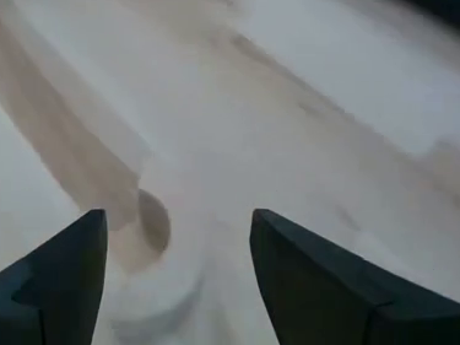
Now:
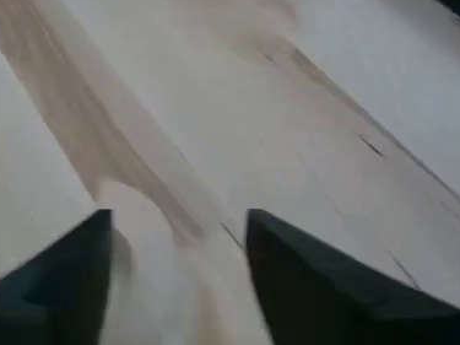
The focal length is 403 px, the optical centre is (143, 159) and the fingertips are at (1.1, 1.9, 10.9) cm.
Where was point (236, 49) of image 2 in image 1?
[185, 42]
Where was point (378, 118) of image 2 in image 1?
[316, 87]
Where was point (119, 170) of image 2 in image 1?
[89, 166]
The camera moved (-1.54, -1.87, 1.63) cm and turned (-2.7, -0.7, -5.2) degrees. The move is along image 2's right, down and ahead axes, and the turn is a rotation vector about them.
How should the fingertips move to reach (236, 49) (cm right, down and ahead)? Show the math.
Match in image 1: (185, 42)
Lens distortion: small
Without the rotation = (185, 42) rotated by (2.7, 0.7, 5.2) degrees = (202, 26)
Parallax in x = 202 − 236 = -34 px
Pixels from centre = 202 − 143 = 59 px
Depth = (focal length × move right − pixels from centre × move ahead) / parallax = (403 × (-1.54) − 59 × 1.63) / (-34) = (-620.62 − 96.17) / (-34) = -716.79 / (-34) = 21.1 cm
Right of the camera = (x − centre x) × depth / focal length = (236 − 143) × 21.1 / 403 = 4.9 cm
Down from the camera = (y − centre y) × depth / focal length = (49 − 159) × 21.1 / 403 = -5.8 cm
Offset = (right, down, depth) − fingertips = (4.9, -5.8, 21.1) − (1.1, 1.9, 10.9) = (3.8, -7.7, 10.2) cm
Would closing now pinch that exact spot? no
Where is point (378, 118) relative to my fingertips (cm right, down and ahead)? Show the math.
Match in image 1: (316, 87)
Lens distortion: small
Without the rotation = (316, 87) rotated by (2.7, 0.7, 5.2) degrees = (330, 83)
Parallax in x = 330 − 378 = -48 px
Pixels from centre = 330 − 143 = 187 px
Depth = (focal length × move right − pixels from centre × move ahead) / parallax = (403 × (-1.54) − 187 × 1.63) / (-48) = (-620.62 − 304.81) / (-48) = -925.43 / (-48) = 19.3 cm
Right of the camera ≈ 11.4 cm
Down from the camera ≈ -2.0 cm
Offset = (right, down, depth) − fingertips = (11.4, -2.0, 19.3) − (1.1, 1.9, 10.9) = (10.3, -3.9, 8.4) cm
Would closing now pinch that exact spot? no
